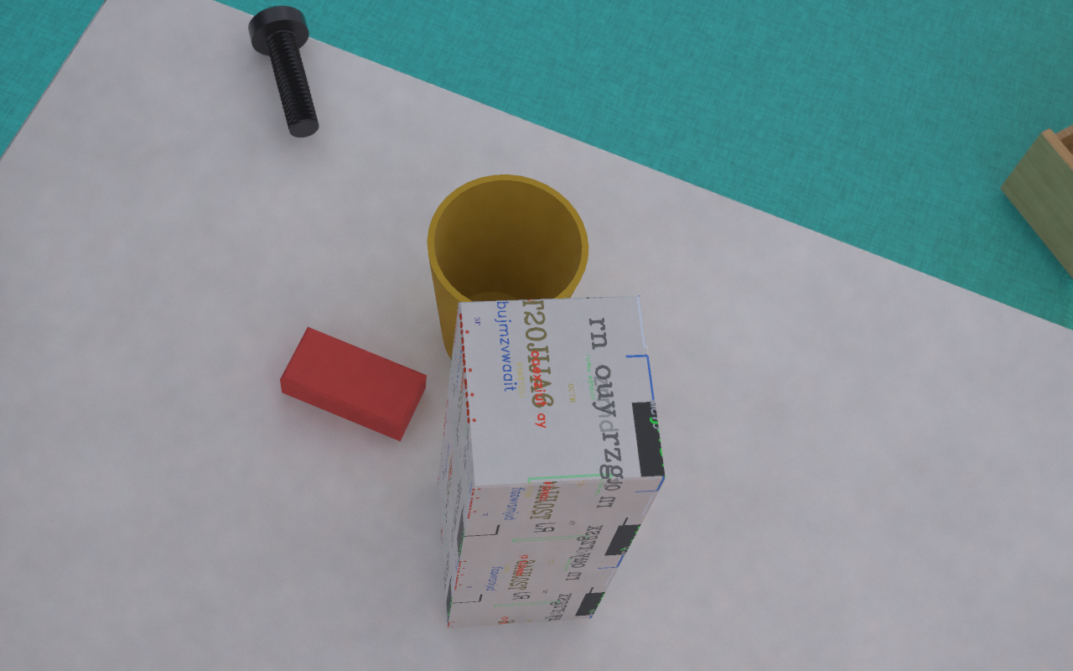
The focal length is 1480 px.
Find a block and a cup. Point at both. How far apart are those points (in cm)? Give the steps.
Block: at (353, 383), depth ≈ 69.0 cm
Cup: at (503, 246), depth ≈ 70.1 cm
Offset across the image ≈ 9.5 cm
Depth offset = 70.1 - 69.0 = 1.1 cm
Total distance = √(offset across the image² + depth offset²) = √(9.5² + 1.1²) = 9.6 cm
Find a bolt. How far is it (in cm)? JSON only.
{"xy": [284, 54], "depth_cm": 75.9}
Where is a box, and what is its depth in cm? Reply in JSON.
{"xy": [544, 456], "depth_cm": 50.0}
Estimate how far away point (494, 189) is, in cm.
66.3
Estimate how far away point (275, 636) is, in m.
0.655
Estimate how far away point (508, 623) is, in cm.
66.7
